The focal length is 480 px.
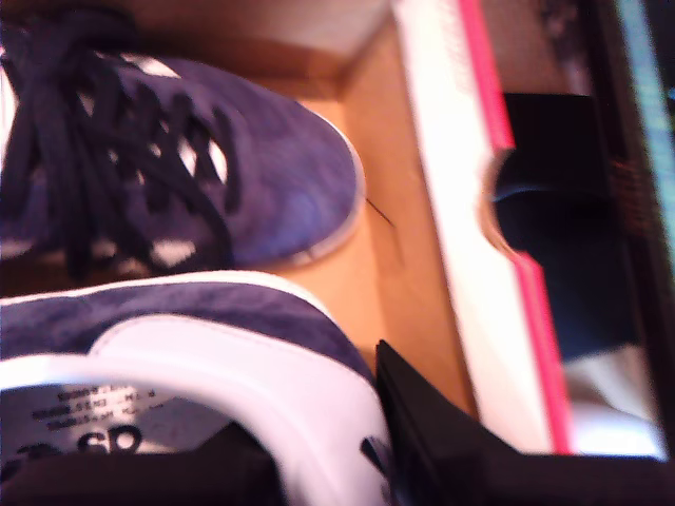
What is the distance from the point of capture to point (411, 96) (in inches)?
8.63

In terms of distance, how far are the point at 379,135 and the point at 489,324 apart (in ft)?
0.38

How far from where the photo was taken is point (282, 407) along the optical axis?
0.247 feet

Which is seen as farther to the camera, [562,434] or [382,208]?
[382,208]

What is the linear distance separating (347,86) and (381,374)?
20.0cm

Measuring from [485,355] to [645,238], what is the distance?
82 mm

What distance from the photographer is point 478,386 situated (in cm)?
20.4

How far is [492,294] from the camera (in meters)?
0.19

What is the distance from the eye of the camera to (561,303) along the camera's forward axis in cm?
32.2

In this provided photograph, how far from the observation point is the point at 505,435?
191 mm

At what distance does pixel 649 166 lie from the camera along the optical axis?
195mm

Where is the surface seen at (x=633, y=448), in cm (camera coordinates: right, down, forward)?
(17.2, 11.6, 28.5)

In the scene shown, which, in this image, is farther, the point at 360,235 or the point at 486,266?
the point at 360,235

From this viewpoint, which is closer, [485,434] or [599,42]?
[485,434]

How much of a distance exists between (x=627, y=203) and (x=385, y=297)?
4.90 inches

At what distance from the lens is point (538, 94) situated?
0.34 meters

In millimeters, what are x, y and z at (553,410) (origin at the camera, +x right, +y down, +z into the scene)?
(74, 56, 170)
